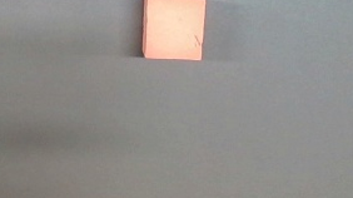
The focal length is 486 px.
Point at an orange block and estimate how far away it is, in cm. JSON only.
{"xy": [173, 29], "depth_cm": 49.4}
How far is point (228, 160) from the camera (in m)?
0.591
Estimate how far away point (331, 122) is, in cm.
57.4
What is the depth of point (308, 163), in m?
0.589
